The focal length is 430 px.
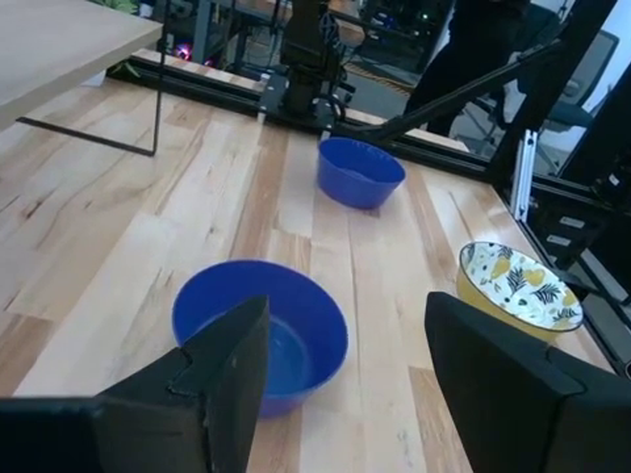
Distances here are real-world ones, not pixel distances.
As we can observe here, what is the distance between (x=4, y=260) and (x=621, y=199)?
937 millimetres

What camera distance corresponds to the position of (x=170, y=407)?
0.049 m

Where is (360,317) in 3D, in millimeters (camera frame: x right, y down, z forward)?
(42, 75, 393)

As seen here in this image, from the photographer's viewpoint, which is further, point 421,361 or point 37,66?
point 421,361

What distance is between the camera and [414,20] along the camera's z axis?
319.9 centimetres

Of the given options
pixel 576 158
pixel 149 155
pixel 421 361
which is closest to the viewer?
pixel 421 361

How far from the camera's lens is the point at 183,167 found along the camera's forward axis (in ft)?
1.704

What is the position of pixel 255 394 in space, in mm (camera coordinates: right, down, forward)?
(-12, 33, 88)

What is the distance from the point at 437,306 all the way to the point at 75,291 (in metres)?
0.313

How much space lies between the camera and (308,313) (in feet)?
1.091

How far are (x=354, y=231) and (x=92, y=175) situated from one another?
11.67 inches

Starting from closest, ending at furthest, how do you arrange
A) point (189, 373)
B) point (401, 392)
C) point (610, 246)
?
point (189, 373) < point (401, 392) < point (610, 246)

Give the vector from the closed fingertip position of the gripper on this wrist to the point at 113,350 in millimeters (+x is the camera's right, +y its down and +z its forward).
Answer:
(-151, 59, 186)

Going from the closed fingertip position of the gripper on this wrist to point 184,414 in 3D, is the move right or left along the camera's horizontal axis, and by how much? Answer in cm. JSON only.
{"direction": "left", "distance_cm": 2.6}

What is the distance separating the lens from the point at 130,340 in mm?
305

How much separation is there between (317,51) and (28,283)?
0.469 metres

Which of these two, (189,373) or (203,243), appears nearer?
(189,373)

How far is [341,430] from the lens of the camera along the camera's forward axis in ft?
0.965

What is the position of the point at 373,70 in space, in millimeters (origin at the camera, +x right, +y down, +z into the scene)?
(467, -1326, 3407)

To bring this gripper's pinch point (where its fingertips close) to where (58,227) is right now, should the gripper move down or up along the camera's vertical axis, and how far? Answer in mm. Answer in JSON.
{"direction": "up", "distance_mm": 28}

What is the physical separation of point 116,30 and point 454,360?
0.405 m

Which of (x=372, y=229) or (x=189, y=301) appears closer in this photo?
(x=189, y=301)

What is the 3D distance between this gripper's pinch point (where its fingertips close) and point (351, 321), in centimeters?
28.3

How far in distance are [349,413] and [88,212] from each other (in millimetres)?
302

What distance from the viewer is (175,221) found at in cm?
42.9

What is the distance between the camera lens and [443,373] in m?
0.095

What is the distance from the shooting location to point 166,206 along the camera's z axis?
44.5 centimetres
